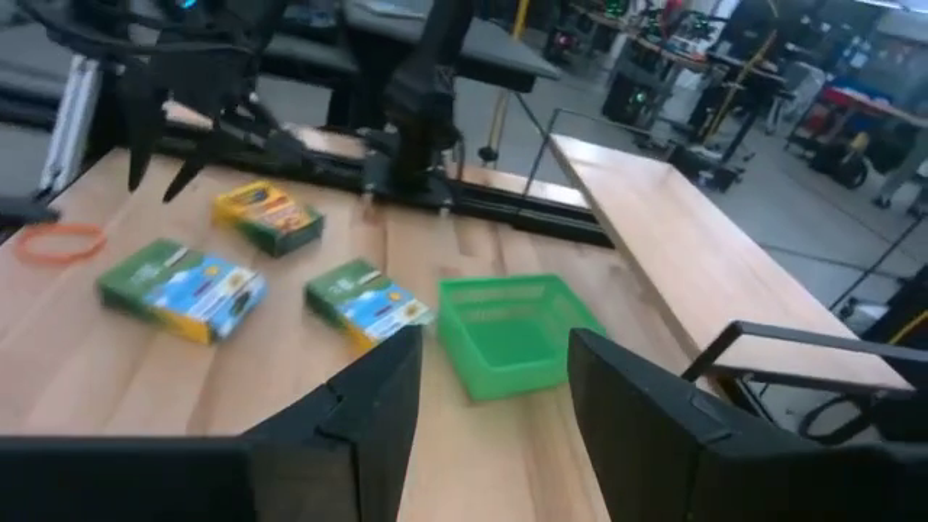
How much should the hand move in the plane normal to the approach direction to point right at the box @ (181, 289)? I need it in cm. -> It's 24.2 cm to the left and 10.0 cm down.
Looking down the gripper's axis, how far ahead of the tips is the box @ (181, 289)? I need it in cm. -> 25.8 cm ahead.
